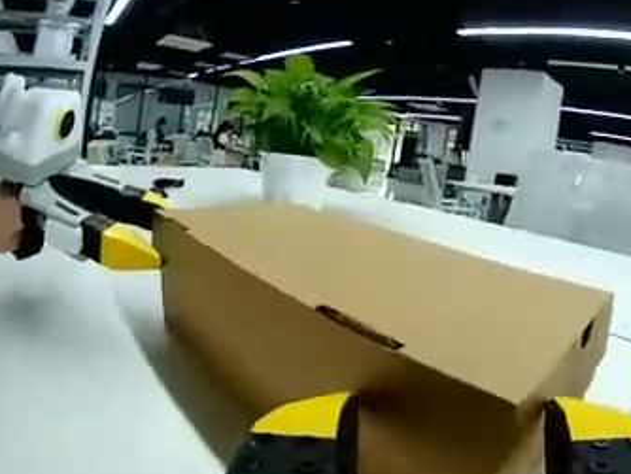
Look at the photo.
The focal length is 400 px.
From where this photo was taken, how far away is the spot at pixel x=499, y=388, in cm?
9.3 cm

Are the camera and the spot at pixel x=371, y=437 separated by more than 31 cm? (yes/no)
no

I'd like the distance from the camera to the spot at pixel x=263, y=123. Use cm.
77.8 cm

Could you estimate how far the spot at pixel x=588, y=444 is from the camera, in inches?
2.7 in

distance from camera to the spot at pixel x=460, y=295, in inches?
6.4 in

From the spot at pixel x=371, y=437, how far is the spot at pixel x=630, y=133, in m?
5.807 m

